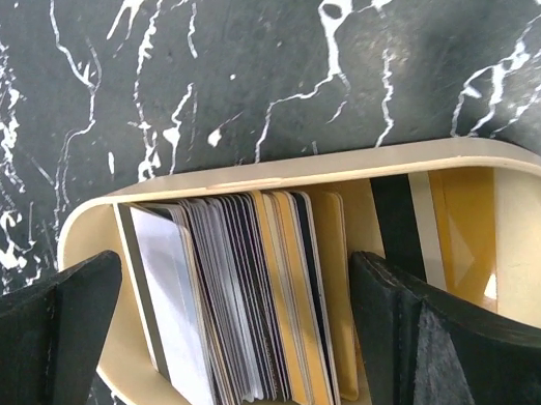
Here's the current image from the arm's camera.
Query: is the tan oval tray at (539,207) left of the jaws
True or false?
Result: false
